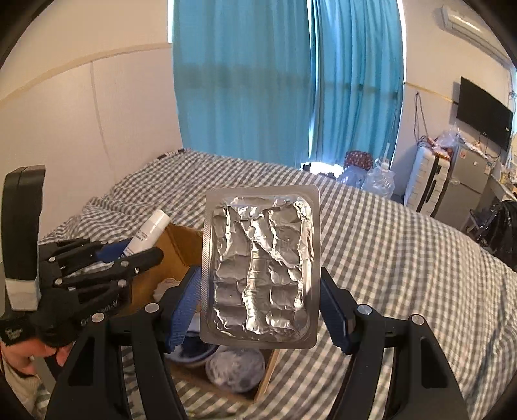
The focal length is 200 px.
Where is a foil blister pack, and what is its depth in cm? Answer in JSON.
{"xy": [261, 235], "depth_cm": 10.6}
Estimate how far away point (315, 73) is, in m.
1.527
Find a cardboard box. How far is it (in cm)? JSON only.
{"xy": [180, 244], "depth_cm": 29.9}
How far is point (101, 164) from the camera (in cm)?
48.7
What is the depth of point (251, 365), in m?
0.152
